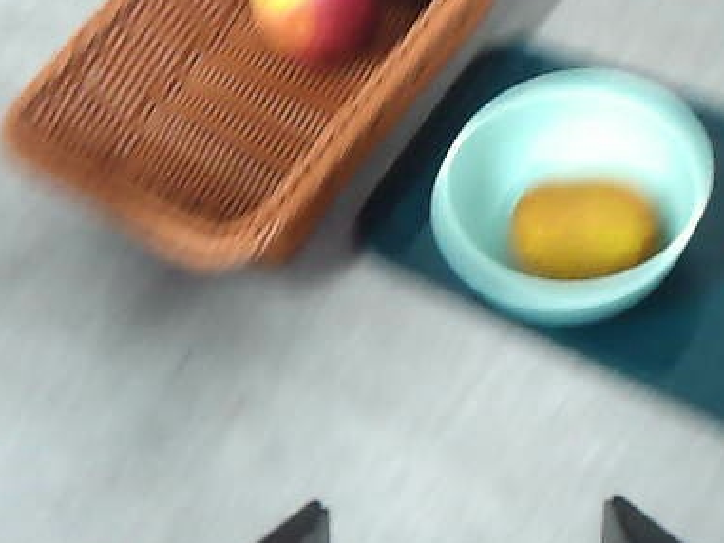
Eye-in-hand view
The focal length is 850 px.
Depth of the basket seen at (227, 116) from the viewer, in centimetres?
~53.2 centimetres
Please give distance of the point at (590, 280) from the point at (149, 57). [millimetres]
~309 millimetres
